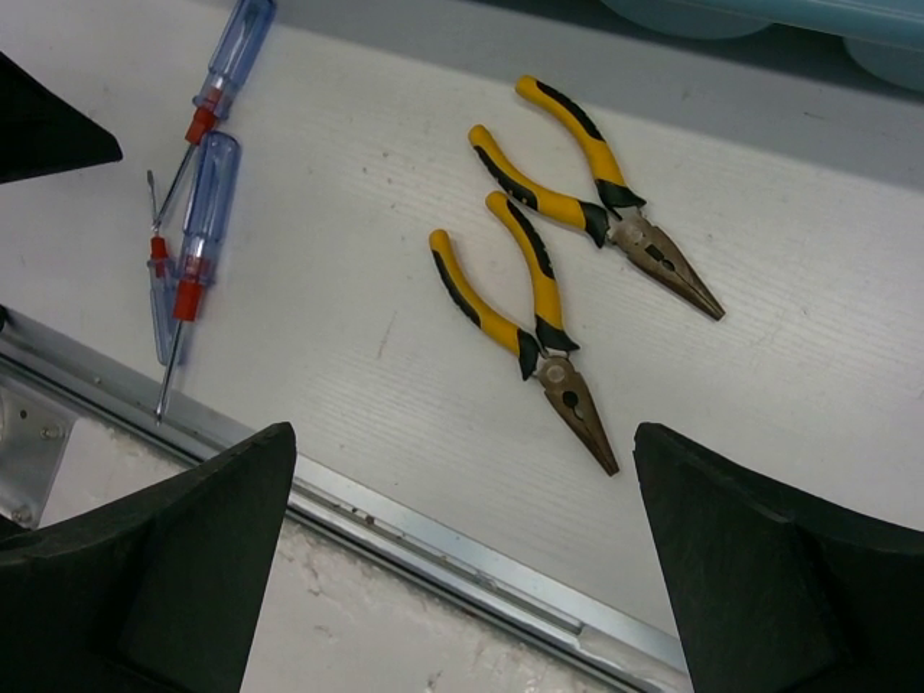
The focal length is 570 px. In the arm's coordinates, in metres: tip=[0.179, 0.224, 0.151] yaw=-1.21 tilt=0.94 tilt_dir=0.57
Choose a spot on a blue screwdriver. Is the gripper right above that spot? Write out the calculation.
Blue screwdriver: pixel (220, 150)
Where the gripper would land: (545, 415)
Error right in the picture: about -0.194 m
Error up in the picture: about 0.162 m
Picture right, in the arm's axes = (cos(yaw), sin(yaw)) = (cos(-1.21), sin(-1.21)) = (0.353, -0.936)
Picture up, in the arm's axes = (-sin(yaw), cos(yaw)) = (0.936, 0.353)
Move = error right * picture right + error up * picture up = -0.194 * (0.353, -0.936) + 0.162 * (0.936, 0.353) = (0.083, 0.239) m
Target = tip + move = (0.179, 0.224) + (0.083, 0.239) = (0.262, 0.463) m
Distance to move = sqrt(0.083^2 + 0.239^2) = 0.253 m
Lined up (within 0.02 m)? 0.253 >= 0.02, so no
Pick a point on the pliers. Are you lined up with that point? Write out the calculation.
Pliers: pixel (643, 241)
Where the gripper would land: (545, 415)
Error right in the picture: about 0.053 m
Error up in the picture: about 0.088 m
Picture right, in the arm's axes = (cos(yaw), sin(yaw)) = (cos(-1.21), sin(-1.21)) = (0.353, -0.936)
Picture up, in the arm's axes = (-sin(yaw), cos(yaw)) = (0.936, 0.353)
Move = error right * picture right + error up * picture up = 0.053 * (0.353, -0.936) + 0.088 * (0.936, 0.353) = (0.101, -0.019) m
Target = tip + move = (0.179, 0.224) + (0.101, -0.019) = (0.280, 0.205) m
Distance to move = sqrt(0.101^2 + (-0.019)^2) = 0.103 m
Lined up (within 0.02 m)? 0.103 >= 0.02, so no
